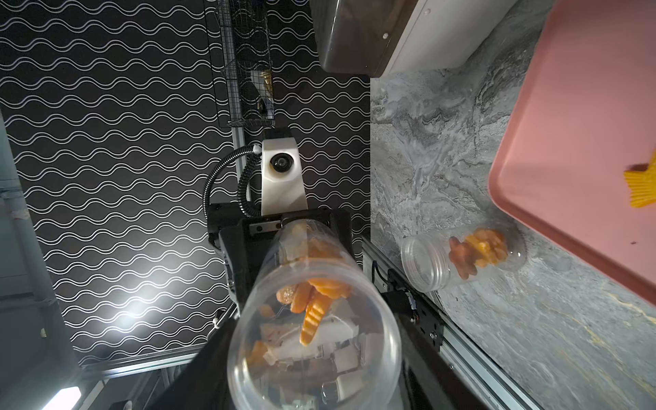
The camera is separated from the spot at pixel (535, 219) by 25.8 cm.
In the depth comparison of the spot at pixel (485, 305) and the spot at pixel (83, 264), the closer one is the spot at pixel (485, 305).
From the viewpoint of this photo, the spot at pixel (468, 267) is 27.2 cm away.
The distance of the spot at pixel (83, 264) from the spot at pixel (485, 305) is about 95.9 cm.
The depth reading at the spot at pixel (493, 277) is 32.2 cm.
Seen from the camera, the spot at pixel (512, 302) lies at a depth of 29.8 cm.
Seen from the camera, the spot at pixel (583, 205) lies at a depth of 21.8 cm.
